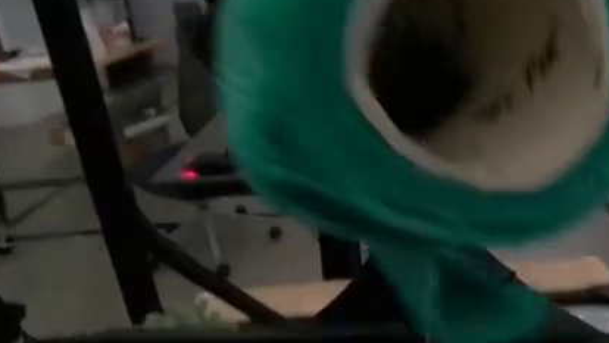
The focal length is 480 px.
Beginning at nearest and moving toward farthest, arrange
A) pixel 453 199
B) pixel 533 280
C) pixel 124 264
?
pixel 453 199, pixel 124 264, pixel 533 280

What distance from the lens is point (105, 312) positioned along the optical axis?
2.282 m

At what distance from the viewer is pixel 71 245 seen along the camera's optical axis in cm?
293.7

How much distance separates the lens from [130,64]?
132.69 inches

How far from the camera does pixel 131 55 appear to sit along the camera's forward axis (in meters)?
3.141

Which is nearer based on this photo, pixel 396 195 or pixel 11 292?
pixel 396 195

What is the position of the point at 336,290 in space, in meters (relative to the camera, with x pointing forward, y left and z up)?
(0.873, -0.061, -0.216)

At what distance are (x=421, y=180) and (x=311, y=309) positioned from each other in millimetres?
808

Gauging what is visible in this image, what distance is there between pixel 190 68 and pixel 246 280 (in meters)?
1.117

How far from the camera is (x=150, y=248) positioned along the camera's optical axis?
0.682m

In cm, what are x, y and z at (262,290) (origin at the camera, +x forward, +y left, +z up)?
(90.5, 7.3, -21.9)

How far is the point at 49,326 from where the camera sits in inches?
88.41

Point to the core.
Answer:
[487,33]

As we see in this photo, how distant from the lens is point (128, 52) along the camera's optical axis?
312.0 centimetres

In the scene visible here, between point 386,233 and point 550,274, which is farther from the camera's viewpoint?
point 550,274

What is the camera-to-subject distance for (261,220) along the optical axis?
2.801m

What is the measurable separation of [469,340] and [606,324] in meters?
0.706

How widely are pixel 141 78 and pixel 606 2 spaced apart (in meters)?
3.642
